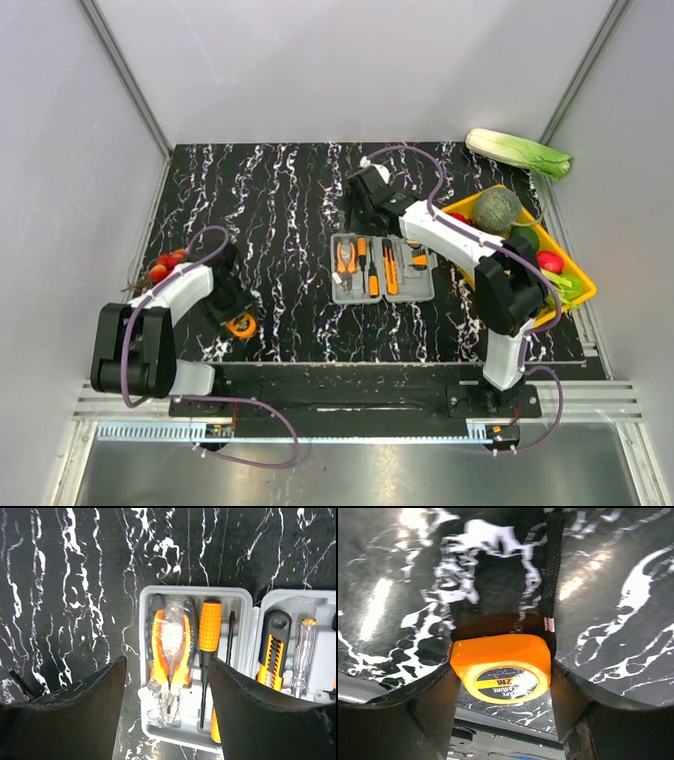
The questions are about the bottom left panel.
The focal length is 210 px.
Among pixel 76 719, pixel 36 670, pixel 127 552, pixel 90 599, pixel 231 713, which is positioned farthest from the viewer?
pixel 36 670

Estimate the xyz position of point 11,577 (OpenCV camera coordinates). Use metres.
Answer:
(-0.240, -0.089, 0.307)

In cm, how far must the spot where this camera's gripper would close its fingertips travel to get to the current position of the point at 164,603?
9.7

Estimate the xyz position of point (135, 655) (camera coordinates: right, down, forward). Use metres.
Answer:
(-0.047, 0.026, 0.280)

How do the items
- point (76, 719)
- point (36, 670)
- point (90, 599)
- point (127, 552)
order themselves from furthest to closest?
point (36, 670)
point (90, 599)
point (127, 552)
point (76, 719)

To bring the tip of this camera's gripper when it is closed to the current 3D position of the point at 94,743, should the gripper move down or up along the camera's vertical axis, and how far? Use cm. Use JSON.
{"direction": "down", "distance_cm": 2.6}

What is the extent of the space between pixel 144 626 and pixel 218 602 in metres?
0.09

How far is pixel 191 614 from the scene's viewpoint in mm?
223

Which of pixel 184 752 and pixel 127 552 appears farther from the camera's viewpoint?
pixel 184 752

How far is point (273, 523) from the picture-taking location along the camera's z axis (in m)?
0.20

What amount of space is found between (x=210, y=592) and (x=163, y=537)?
87 mm

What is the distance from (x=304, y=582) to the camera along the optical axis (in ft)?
0.68

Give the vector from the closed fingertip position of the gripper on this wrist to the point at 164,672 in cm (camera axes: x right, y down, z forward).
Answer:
(-0.5, 2.4, 9.7)

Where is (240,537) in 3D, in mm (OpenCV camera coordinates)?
(74, -103, 213)

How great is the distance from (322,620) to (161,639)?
0.17 m

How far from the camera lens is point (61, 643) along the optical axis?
0.31m

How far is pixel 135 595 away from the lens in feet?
0.85

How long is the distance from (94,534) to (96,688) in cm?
23.3

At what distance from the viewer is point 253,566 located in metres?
0.22

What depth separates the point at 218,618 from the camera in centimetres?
21.7

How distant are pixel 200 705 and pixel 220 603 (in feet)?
0.41

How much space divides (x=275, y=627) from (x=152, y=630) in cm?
13.0

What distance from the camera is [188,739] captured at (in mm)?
269

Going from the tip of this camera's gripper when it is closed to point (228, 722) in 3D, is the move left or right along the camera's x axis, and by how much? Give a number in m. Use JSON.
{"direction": "right", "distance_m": 0.030}

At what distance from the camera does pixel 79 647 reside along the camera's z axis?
0.30 m

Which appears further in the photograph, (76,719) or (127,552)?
(127,552)
